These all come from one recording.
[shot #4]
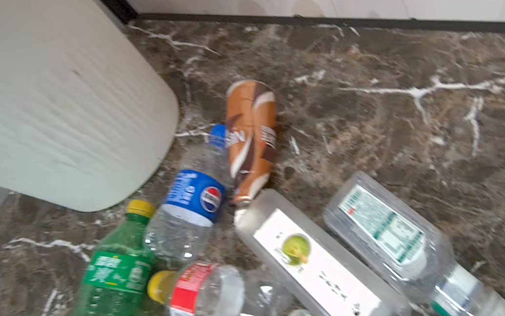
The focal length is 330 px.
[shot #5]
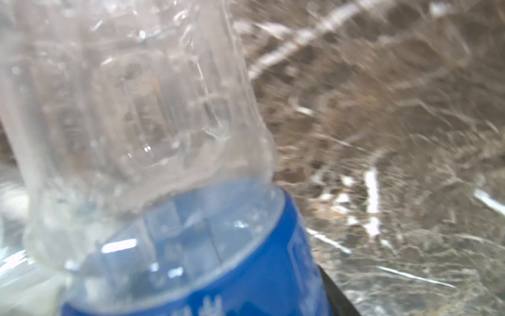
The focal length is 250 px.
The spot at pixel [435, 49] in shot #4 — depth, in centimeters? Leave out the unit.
37.2
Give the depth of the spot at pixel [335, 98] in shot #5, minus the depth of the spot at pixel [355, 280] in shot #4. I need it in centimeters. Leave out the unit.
-8.5
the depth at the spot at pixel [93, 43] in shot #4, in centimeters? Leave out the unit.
41.4
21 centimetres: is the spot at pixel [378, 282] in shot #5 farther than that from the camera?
Nope.
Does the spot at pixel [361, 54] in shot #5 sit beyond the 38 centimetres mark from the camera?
Nope.
